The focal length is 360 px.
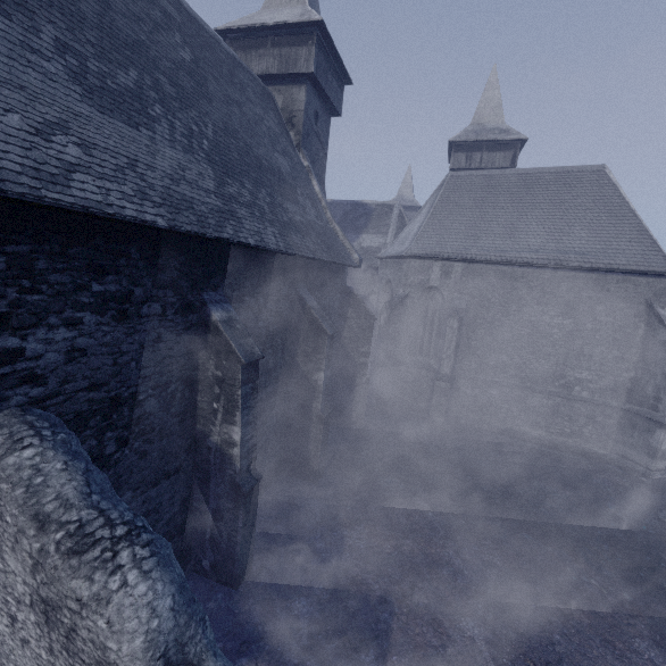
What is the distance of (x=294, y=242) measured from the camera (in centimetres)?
955

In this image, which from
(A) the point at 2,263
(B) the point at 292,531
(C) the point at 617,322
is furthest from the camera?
(C) the point at 617,322

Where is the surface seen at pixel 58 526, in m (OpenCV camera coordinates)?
(-2.51, 1.78, 3.22)

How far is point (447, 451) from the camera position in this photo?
568 inches

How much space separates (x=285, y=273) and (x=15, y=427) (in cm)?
699

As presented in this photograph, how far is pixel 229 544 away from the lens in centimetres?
712

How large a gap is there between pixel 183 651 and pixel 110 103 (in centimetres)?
716

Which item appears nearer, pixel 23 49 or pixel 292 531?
pixel 23 49

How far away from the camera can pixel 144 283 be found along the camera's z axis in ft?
17.9

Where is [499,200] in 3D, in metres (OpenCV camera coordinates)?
(7.89, -6.25, 17.62)

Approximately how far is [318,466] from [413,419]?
7.57m

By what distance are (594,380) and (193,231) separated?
15957 millimetres

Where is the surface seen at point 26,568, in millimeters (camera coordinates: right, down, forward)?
(-2844, 2194, 3255)

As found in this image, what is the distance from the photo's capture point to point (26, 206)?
12.6 feet

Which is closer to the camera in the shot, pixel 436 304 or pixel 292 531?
pixel 292 531

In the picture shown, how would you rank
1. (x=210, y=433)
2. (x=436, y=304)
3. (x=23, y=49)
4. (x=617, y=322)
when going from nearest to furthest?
1. (x=23, y=49)
2. (x=210, y=433)
3. (x=617, y=322)
4. (x=436, y=304)

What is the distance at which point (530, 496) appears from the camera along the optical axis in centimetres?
1186

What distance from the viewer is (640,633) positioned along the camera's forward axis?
726 cm

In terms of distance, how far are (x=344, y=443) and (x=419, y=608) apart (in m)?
7.16

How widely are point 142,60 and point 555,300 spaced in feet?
51.2

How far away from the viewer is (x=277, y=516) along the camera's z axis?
31.4 feet

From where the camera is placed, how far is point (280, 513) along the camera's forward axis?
31.9ft

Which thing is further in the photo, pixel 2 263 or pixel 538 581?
pixel 538 581
